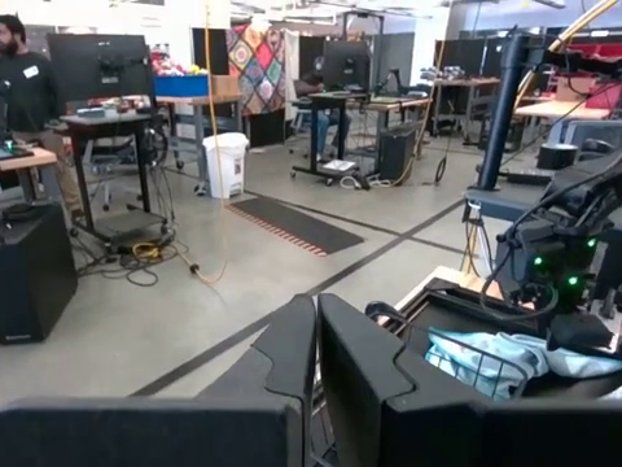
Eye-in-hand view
**is pixel (586, 334) more distant from the lens than pixel (294, 23)
Reply YES or NO.**
NO

**Nearer to camera: pixel (104, 248), or pixel (481, 187)?**
The closer one is pixel (481, 187).

**Of pixel (572, 353) and pixel (341, 99), which one is farther from the camera?**
Looks like pixel (341, 99).

**Is the separation between pixel (119, 196) and the camera under 8m? Reply YES or NO.**
YES

**How far are pixel (294, 23) and pixel (481, 187) from each other?**
About 5.15m, straight-line.

